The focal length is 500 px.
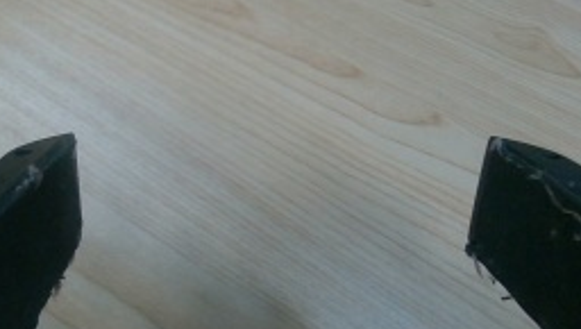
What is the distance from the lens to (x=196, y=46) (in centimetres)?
17.4

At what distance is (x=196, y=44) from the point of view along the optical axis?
6.86 inches

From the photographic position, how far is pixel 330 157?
0.167m

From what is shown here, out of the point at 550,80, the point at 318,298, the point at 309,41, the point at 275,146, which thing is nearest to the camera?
the point at 318,298

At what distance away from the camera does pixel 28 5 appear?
0.531 feet

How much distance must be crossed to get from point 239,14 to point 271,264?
0.321 feet

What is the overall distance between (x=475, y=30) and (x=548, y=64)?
0.033 meters

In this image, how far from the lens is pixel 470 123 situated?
192 mm

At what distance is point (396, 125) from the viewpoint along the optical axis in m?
0.181

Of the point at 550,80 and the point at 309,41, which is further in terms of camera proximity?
the point at 550,80

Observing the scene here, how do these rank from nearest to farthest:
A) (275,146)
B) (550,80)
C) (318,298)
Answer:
(318,298), (275,146), (550,80)

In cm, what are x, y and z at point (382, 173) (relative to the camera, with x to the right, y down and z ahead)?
(3.0, 0.3, 16.9)

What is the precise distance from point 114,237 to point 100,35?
0.245 feet

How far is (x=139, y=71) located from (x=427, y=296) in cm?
11.5

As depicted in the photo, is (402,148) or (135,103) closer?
(135,103)

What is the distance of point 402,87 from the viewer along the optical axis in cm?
19.2

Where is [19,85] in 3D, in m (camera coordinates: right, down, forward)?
(-0.086, -0.025, 0.146)

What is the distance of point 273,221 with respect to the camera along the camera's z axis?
0.491 ft

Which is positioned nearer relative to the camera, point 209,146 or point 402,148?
point 209,146

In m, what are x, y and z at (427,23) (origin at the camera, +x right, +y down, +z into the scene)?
(0.057, -0.060, 0.214)

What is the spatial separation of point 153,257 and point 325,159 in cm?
6.5

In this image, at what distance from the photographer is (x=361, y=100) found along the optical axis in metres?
0.183

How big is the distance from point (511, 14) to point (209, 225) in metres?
0.174
